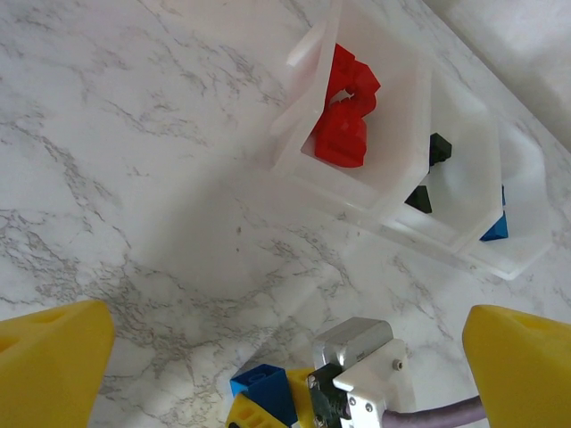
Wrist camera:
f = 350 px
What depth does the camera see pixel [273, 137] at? 33.7 cm
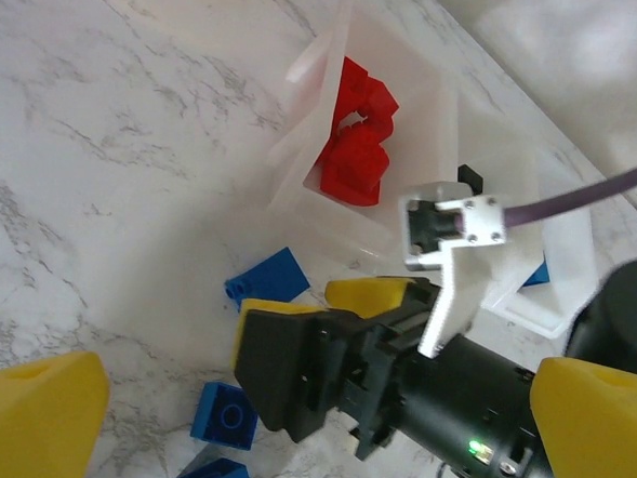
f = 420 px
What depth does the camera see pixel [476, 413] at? 17.2 cm
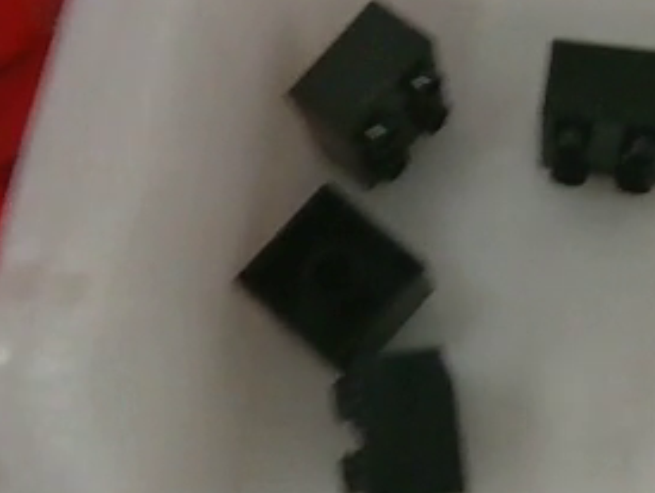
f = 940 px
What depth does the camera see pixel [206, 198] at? 20.2 cm
